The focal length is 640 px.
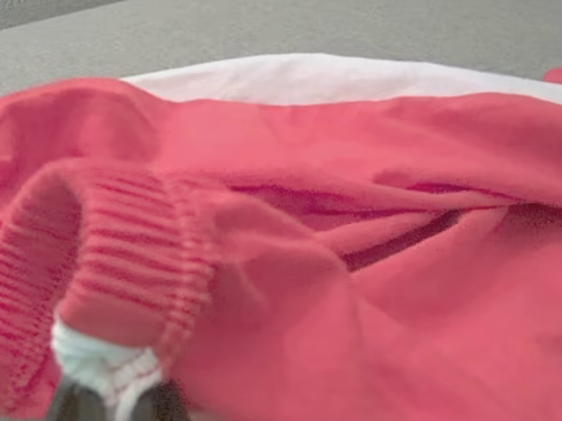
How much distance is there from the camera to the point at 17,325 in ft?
0.353

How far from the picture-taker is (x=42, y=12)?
0.522 metres

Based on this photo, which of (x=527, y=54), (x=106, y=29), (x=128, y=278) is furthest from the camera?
(x=527, y=54)

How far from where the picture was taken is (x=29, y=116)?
0.164m

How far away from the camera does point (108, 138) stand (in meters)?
0.175

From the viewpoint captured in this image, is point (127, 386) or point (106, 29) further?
point (106, 29)

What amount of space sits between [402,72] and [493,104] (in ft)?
0.129

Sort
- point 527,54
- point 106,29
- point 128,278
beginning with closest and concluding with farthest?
point 128,278
point 106,29
point 527,54

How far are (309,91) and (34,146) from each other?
10.7 centimetres

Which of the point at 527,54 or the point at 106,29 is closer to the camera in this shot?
the point at 106,29

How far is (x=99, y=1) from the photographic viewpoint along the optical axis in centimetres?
56.3

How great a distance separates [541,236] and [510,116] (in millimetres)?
38

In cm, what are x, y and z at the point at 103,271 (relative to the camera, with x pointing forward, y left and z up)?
(8.4, 2.3, -0.8)

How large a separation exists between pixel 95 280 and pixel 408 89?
0.184 m

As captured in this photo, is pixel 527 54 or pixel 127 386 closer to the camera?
pixel 127 386

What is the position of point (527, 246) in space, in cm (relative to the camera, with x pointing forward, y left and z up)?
(20.3, -6.8, -1.2)

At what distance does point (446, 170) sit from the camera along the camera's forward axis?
20.4cm

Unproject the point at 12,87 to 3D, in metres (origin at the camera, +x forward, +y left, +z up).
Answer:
(0.276, 0.117, 0.056)

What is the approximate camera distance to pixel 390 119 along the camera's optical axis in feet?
0.724

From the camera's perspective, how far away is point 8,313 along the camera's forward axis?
0.351 ft

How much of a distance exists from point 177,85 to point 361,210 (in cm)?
8.2

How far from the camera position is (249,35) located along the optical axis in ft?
1.180

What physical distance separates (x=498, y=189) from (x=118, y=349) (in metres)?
0.151
